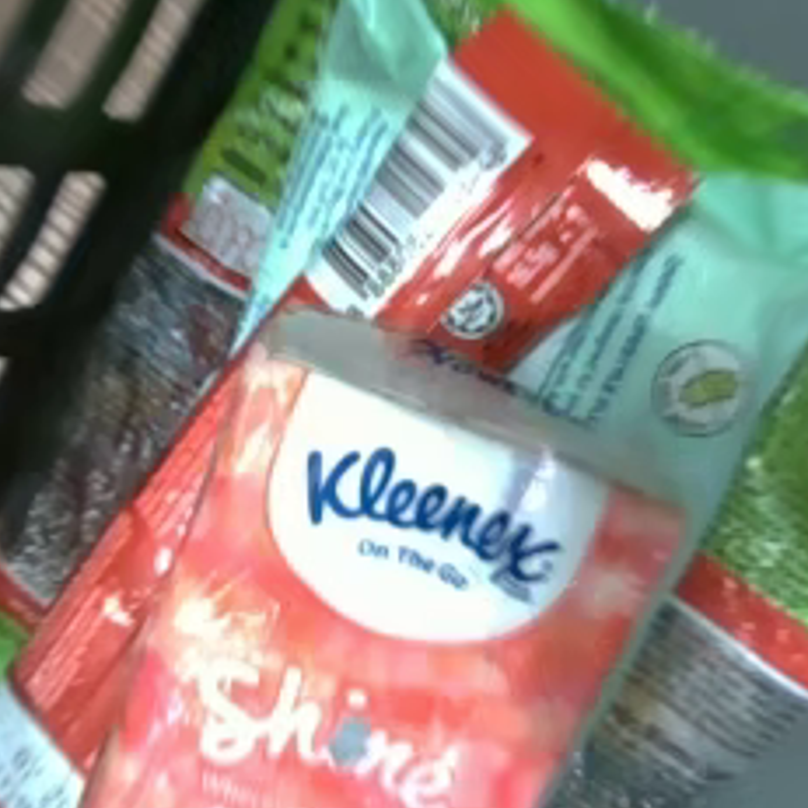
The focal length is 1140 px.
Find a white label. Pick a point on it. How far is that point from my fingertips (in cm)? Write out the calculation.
Where the fingertips would meet: at (361, 780), depth ≈ 9.5 cm
White label: at (428, 519), depth ≈ 12.6 cm
Forward = object depth − fingertip depth = 12.6 − 9.5 = 3.1 cm
Right of the fingertips ≈ 0.7 cm
Down from the fingertips ≈ -1.8 cm
Distance = √(forward² + right² + down²) = √(3.1² + 0.7² + (-1.8)²) = 3.7 cm
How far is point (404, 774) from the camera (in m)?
0.136
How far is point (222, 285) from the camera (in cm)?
18.7
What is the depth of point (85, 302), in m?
0.196
